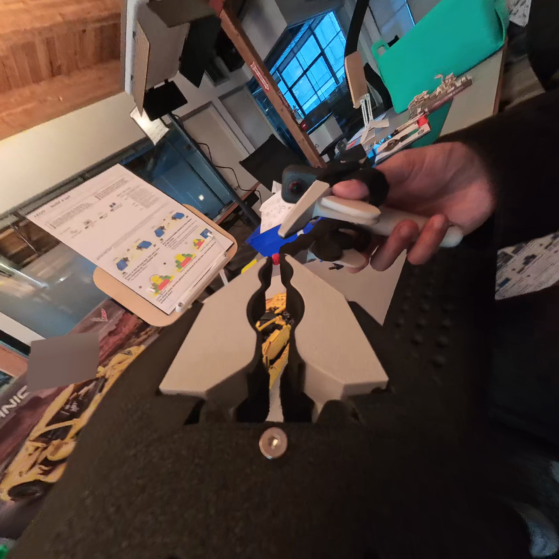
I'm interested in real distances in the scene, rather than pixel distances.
The Euclidean distance from the spot at pixel column 90, row 151 to the spot at pixel column 403, row 127 measures 422.0cm.
Seen from the camera, the spot at pixel column 403, row 127 lies further off than the spot at pixel column 128, row 368 by about 89.2cm.
The distance between the lens and the spot at pixel column 338, row 392 is 6.4cm.
From where the picture was taken, the spot at pixel column 90, row 151 is about 338.5cm away.
Straight-line distance, the spot at pixel column 260, row 3 to the spot at pixel column 128, row 368: 655.4cm.
Seen from the camera, the spot at pixel column 260, row 3 lies at a depth of 425.9cm.
